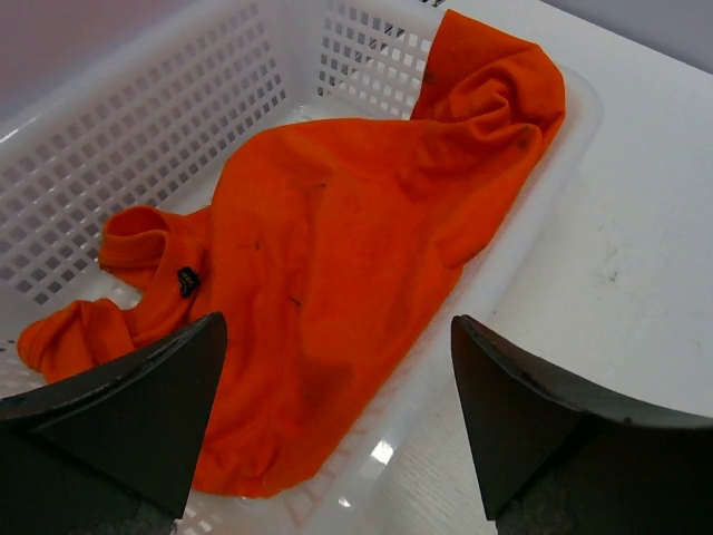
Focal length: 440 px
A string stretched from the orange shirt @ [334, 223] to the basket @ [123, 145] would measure 150 millimetres.
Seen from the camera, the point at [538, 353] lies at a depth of 290 millimetres.
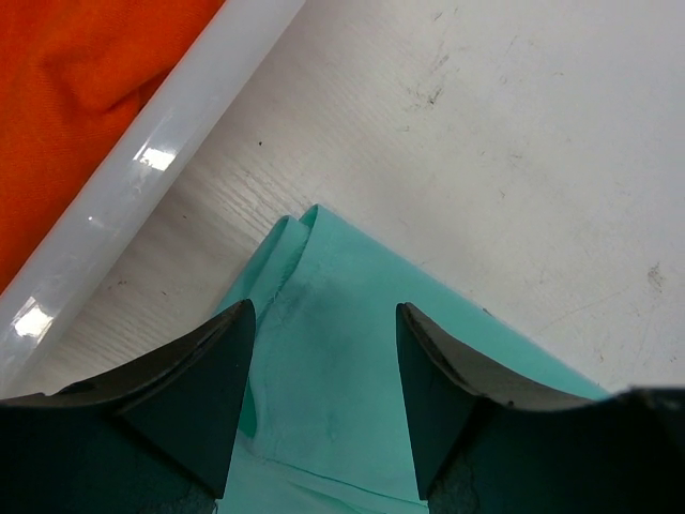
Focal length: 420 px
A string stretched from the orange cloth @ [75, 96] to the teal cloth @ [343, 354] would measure 155 millimetres.
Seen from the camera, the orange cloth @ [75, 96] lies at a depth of 106 millimetres.
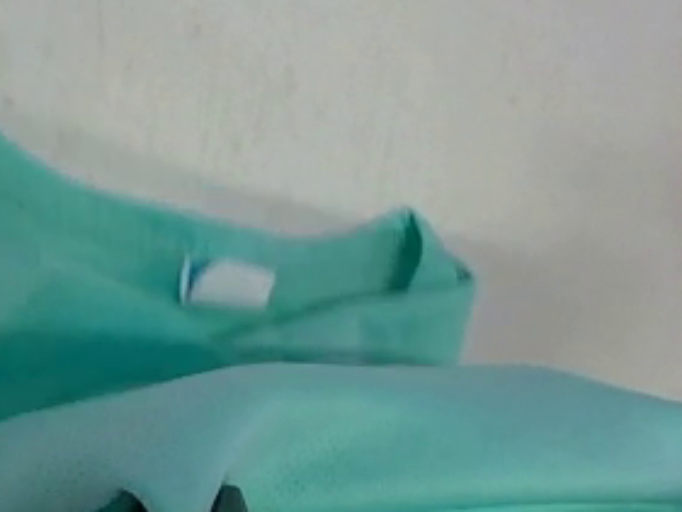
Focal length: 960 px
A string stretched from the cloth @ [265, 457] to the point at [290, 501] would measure 11 millimetres.
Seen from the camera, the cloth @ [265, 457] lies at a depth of 170 millimetres.
